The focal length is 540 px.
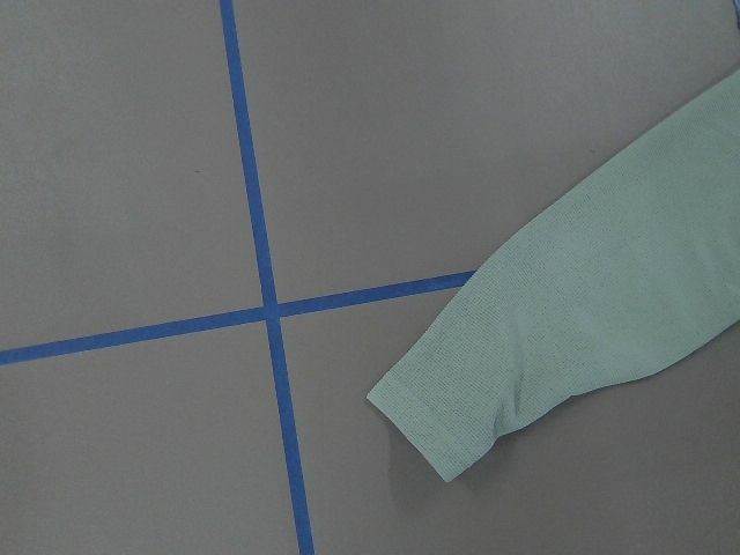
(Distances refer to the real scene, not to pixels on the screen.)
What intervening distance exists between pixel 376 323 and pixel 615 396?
17.7 cm

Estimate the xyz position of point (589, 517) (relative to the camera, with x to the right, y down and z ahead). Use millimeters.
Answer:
(150, 163, 369)

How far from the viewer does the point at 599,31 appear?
0.420m

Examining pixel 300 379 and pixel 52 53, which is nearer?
pixel 300 379

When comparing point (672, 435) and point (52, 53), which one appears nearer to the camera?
point (672, 435)

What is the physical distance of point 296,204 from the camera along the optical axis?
397 mm

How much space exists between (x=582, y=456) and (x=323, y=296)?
21.3 centimetres

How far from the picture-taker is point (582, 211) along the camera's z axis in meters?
0.398

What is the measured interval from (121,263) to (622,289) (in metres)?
0.362

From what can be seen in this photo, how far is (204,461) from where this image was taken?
37.0cm

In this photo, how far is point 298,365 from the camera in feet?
1.248

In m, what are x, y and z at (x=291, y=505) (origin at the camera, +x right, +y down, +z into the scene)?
(-0.054, 0.154, 0.367)

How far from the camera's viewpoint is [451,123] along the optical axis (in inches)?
16.04

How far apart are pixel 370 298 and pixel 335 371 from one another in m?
0.057

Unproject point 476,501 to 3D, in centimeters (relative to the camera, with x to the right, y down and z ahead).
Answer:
(7.3, 15.2, 37.0)

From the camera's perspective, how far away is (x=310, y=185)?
1.309 feet

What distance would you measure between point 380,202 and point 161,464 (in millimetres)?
240

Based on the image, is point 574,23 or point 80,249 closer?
point 80,249

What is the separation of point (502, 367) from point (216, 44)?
32.2 centimetres

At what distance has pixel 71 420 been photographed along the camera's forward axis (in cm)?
37.3

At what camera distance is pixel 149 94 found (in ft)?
1.336
